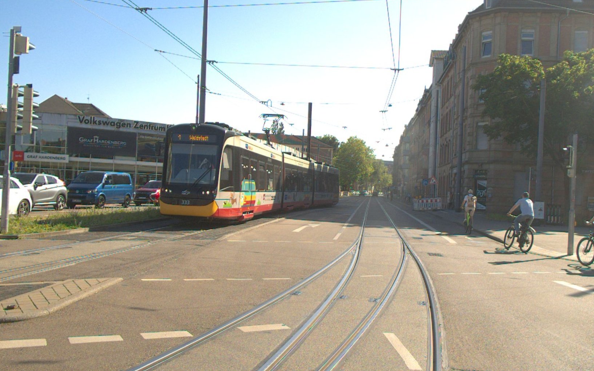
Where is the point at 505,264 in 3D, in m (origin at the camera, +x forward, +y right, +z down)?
(14.49, 5.17, 1.88)

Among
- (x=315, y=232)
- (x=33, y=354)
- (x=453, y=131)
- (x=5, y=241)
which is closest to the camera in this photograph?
(x=33, y=354)

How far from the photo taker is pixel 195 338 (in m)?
6.37

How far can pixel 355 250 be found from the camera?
632 inches

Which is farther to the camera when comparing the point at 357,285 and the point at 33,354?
the point at 357,285

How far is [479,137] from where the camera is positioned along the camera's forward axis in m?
47.3

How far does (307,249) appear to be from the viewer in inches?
617

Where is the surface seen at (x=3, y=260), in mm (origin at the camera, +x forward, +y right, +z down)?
(11708, -5773, 1405)

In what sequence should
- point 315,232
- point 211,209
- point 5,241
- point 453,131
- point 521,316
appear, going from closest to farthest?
point 521,316 → point 5,241 → point 211,209 → point 315,232 → point 453,131

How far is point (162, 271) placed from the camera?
10.8 m

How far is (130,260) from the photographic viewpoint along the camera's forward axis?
470 inches

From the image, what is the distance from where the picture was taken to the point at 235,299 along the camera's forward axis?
851 centimetres

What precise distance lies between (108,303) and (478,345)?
468 cm

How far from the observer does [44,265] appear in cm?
1105

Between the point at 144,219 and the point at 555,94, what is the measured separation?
25.4 m

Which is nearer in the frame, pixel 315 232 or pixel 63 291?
pixel 63 291

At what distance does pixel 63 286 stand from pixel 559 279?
941cm

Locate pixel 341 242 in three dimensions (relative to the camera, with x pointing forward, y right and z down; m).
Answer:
(18.54, 1.41, 1.71)

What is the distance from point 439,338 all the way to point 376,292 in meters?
2.83

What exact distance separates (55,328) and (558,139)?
36.7 metres

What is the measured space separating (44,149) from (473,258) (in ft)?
163

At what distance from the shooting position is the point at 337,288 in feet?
32.5

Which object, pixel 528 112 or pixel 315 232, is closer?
pixel 315 232
